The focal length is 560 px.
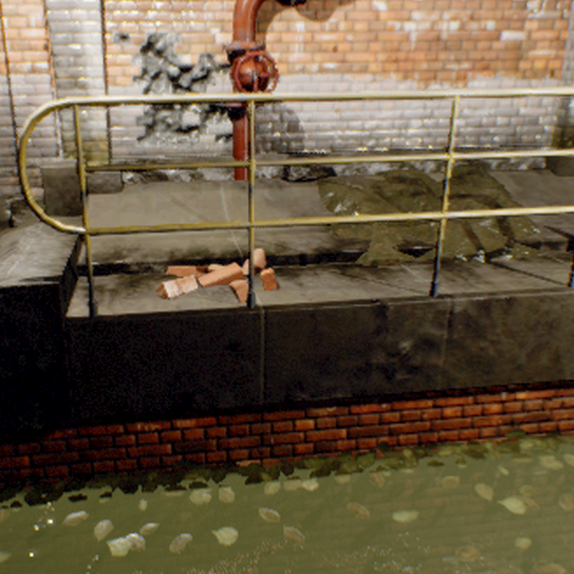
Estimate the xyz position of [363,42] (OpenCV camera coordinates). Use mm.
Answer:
(698, -2356, 5423)

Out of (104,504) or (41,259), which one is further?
(104,504)

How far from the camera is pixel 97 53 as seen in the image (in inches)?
184

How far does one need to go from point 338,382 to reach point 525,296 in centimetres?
138

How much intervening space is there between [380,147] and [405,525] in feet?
11.5

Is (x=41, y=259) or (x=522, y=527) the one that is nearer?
(x=41, y=259)

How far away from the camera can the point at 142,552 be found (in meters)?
4.10

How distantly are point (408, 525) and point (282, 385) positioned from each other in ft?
5.63

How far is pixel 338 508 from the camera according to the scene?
438 centimetres

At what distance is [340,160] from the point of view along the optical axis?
3.45 metres

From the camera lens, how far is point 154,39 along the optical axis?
4.93m

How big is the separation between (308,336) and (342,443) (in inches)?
37.4

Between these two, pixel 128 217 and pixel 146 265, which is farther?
pixel 128 217

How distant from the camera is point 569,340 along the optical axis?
4247 millimetres

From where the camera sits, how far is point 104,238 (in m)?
4.51

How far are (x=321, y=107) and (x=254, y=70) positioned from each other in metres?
1.08

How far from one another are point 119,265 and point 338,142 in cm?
271

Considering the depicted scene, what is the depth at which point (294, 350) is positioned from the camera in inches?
148

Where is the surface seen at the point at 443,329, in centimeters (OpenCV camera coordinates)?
(102, 28, 397)

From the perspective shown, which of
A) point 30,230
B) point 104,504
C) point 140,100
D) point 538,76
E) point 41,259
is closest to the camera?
point 140,100

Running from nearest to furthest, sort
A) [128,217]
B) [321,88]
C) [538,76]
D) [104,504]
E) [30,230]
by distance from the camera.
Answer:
[104,504]
[30,230]
[128,217]
[321,88]
[538,76]

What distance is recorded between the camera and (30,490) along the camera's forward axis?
3.71 m

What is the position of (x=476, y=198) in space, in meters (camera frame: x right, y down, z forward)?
(1.63, -0.79, 5.18)
